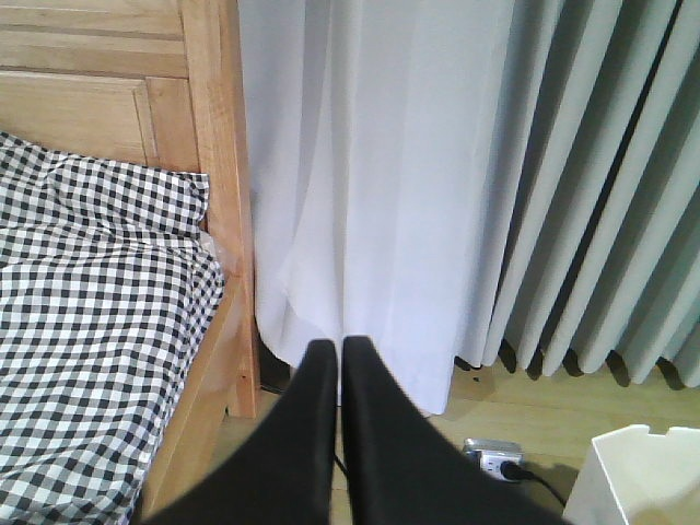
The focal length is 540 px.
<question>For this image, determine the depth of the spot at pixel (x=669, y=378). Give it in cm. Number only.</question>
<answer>137.2</answer>
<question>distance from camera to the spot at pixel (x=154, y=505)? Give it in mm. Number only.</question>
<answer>638</answer>
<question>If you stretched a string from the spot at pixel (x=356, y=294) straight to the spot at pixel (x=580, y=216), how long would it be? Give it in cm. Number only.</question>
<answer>47.4</answer>
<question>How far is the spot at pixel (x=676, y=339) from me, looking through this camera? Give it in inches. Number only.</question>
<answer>51.6</answer>
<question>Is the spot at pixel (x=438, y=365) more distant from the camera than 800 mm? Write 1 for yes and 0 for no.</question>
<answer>1</answer>
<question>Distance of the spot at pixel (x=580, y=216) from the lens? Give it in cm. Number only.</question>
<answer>107.8</answer>
